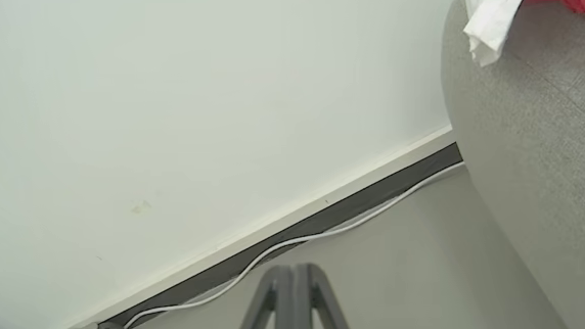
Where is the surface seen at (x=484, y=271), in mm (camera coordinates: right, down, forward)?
(222, 123, 577)

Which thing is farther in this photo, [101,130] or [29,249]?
[29,249]

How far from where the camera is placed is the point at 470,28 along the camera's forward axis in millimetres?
285

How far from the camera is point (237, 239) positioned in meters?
0.769

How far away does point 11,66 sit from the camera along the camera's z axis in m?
0.600

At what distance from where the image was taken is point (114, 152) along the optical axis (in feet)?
2.210

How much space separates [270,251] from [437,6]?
0.403 metres

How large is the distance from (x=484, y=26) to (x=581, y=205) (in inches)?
4.21

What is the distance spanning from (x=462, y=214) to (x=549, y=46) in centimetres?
37.1

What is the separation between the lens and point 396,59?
654mm

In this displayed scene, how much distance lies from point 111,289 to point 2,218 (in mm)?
199

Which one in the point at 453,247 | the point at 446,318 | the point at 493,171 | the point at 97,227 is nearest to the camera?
the point at 493,171

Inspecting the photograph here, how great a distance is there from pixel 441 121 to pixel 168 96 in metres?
0.362

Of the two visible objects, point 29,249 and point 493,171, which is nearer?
point 493,171

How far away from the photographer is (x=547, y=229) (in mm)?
322

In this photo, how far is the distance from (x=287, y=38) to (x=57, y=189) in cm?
37.2

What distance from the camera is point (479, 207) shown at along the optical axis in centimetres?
64.9

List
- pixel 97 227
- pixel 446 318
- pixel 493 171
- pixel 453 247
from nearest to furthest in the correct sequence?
pixel 493 171 < pixel 446 318 < pixel 453 247 < pixel 97 227

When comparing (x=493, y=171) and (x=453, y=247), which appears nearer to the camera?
(x=493, y=171)

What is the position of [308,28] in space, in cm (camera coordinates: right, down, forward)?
(1.9, -15.7, 62.1)

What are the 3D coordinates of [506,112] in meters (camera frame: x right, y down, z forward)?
(0.141, -0.033, 0.344)

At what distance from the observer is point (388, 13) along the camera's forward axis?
62.3cm

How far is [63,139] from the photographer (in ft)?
2.151
